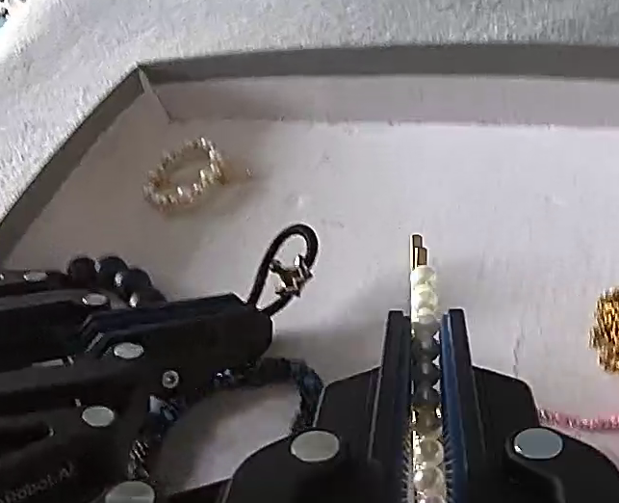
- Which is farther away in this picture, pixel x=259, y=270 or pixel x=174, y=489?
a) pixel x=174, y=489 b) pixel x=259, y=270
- b
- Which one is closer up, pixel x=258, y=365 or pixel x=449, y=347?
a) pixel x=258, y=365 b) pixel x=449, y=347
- b
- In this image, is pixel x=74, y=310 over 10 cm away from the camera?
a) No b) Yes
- b
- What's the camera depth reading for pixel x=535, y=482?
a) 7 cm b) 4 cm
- a
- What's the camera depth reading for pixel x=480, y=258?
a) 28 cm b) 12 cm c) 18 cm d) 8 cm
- c
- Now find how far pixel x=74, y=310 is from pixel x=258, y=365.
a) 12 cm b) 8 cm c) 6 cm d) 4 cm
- c
